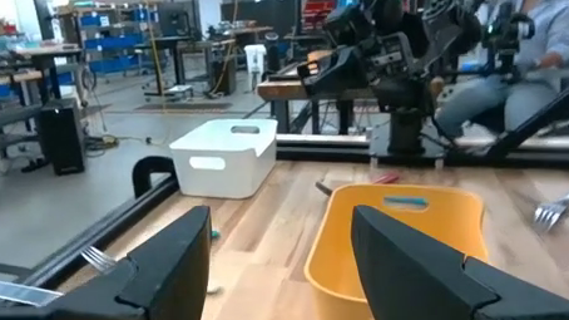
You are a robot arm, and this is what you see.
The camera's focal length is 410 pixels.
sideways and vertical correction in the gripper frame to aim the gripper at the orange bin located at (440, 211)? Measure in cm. right by 18.8, down by 14.4
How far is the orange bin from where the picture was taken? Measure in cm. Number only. 42.1
